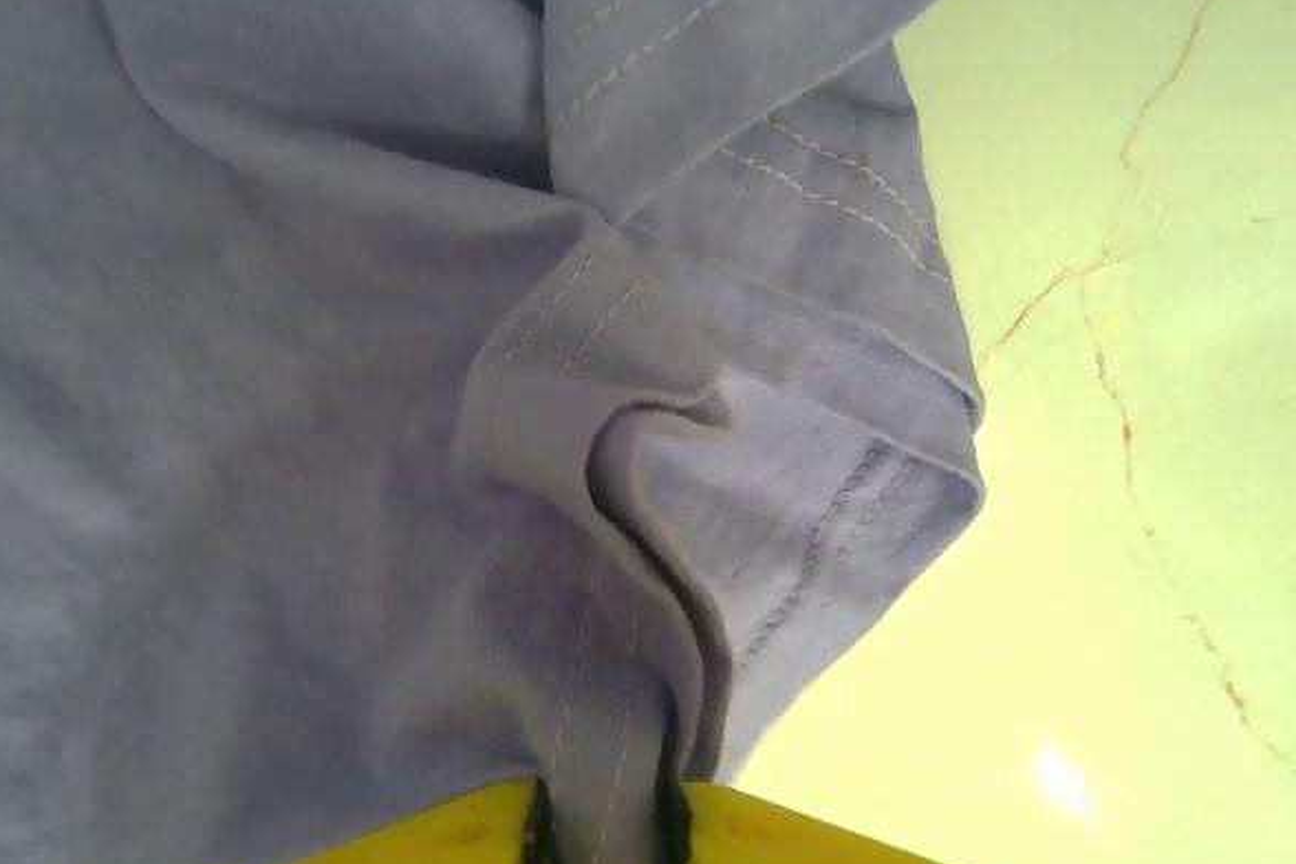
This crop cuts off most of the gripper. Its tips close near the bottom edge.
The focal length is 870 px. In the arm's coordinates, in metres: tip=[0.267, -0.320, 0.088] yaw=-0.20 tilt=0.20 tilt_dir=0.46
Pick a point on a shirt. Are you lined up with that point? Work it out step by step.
Shirt: at (219, 415)
Where the gripper would land: (606, 826)
Offset right in the picture: about -0.048 m
Offset up in the picture: about 0.036 m
Picture right, in the arm's axes = (cos(yaw), sin(yaw)) = (cos(-0.20), sin(-0.20)) = (0.980, -0.199)
Picture up, in the arm's axes = (-sin(yaw), cos(yaw)) = (0.199, 0.980)
Move = offset right * picture right + offset up * picture up = -0.048 * (0.980, -0.199) + 0.036 * (0.199, 0.980) = (-0.040, 0.045) m
Target = tip + move = (0.267, -0.320) + (-0.040, 0.045) = (0.227, -0.275) m
Distance to move = sqrt((-0.040)^2 + 0.045^2) = 0.060 m
Lined up (within 0.02 m)? 0.060 >= 0.02, so no
